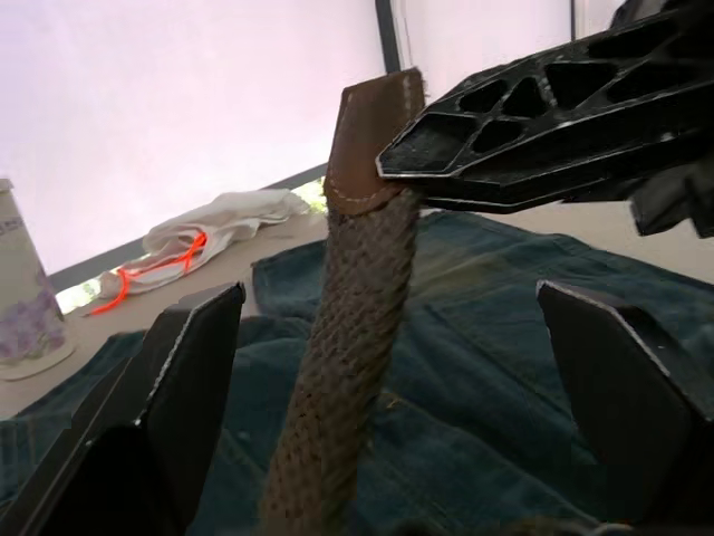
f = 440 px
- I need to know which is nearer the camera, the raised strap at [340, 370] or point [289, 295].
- the raised strap at [340, 370]
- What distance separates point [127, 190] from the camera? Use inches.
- 29.9 in
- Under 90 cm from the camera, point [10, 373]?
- yes
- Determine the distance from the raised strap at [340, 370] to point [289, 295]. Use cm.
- 32.9 cm
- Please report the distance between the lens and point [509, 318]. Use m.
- 0.314 m
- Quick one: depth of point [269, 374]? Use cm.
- 27.4 cm
